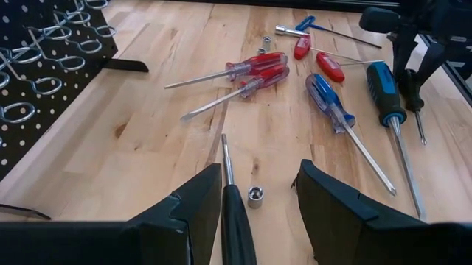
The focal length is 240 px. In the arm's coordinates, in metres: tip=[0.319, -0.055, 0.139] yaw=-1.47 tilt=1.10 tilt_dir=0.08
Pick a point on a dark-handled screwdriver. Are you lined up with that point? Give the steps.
Dark-handled screwdriver: at (235, 213)
Spot straight below the gripper: (246, 257)
Error right in the picture ~ -0.009 m
Error up in the picture ~ 0.039 m
Picture right, in the arm's axes = (cos(yaw), sin(yaw)) = (cos(-1.47), sin(-1.47)) = (0.101, -0.995)
Picture up, in the arm's axes = (-sin(yaw), cos(yaw)) = (0.995, 0.101)
Move = error right * picture right + error up * picture up = -0.009 * (0.101, -0.995) + 0.039 * (0.995, 0.101) = (0.038, 0.013) m
Target = tip + move = (0.319, -0.055) + (0.038, 0.013) = (0.357, -0.042) m
Distance to move = sqrt(0.038**2 + 0.013**2) = 0.040 m
Lined up (within 0.02 m)? 0.040 >= 0.02, so no
